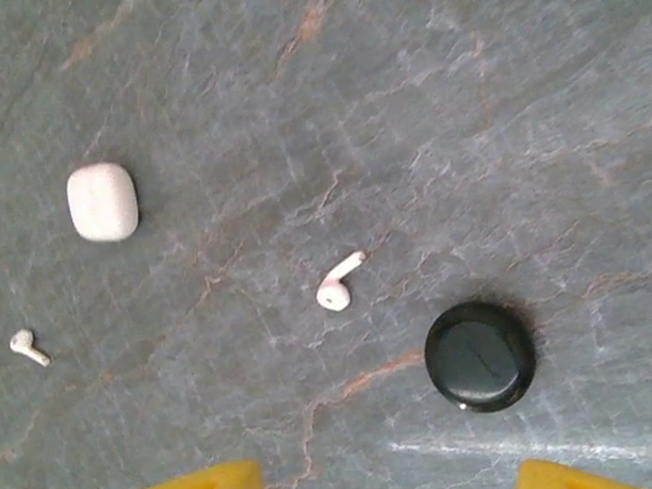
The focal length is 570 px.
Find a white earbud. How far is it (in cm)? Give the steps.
Position in the image: (331, 292)
Edges: (329, 309), (348, 256)
Size in pixels = √((348 - 329)² + (309 - 256)²) = 56 px
Actual size ≈ 2.8 cm
Depth = focal length · actual size / size in pixels = 570 · 2.8 / 56 = 28.5 cm
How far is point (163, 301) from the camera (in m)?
0.35
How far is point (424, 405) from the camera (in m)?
0.28
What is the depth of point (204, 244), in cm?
32.4
